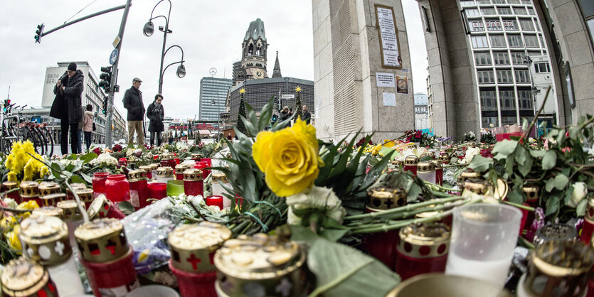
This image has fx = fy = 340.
> How far off is the red candle in glass at pixel (386, 238) from whoever took this picture?
0.428 m
> How far off is the grave candle with lid at pixel (422, 249) from whoever took this picture?
0.379 m
> How far off is the spot at pixel (118, 255) from whoever took this picture?
0.382 m
> How far off is the spot at pixel (331, 209) from whoever took this picture?
0.410 m
